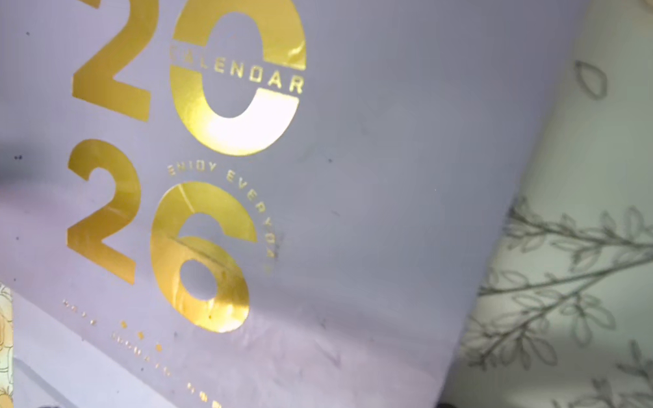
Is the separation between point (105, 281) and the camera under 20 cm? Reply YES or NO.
YES.

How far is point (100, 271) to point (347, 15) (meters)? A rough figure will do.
0.11 m.

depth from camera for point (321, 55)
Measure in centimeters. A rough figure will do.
9 cm.

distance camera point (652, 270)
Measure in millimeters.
91 mm.

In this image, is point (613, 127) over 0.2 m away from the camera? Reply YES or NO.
NO.

